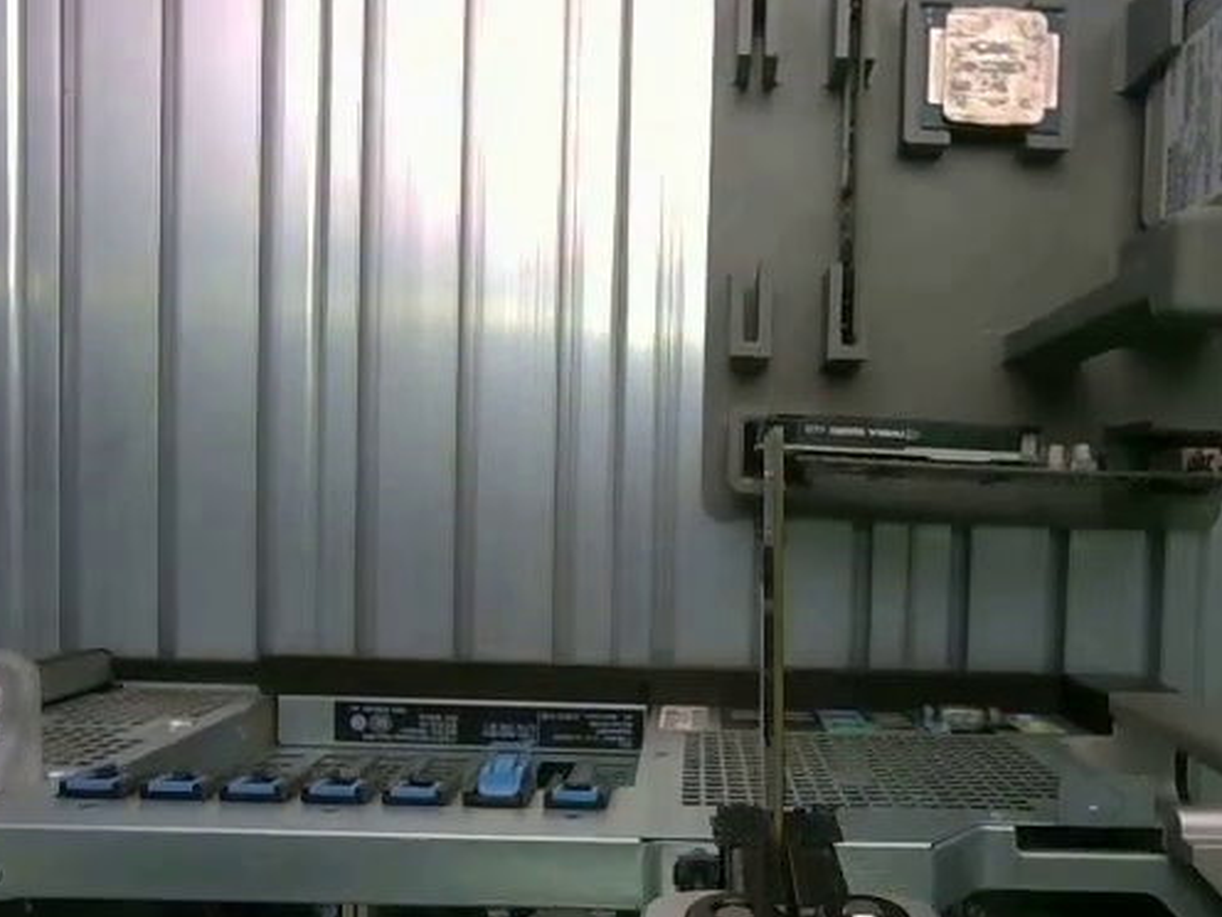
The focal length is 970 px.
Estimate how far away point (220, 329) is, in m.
0.382
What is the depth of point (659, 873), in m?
0.222
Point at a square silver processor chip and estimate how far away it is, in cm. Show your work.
Location: (1001, 62)
Opposite edges: (999, 8), (999, 124)
Size in the image = 124 - 8 = 116 px
Real size ~ 4.4 cm
Depth = focal length * real size / size in the image = 970 * 4.4 / 116 = 36.8 cm
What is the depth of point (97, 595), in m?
0.382
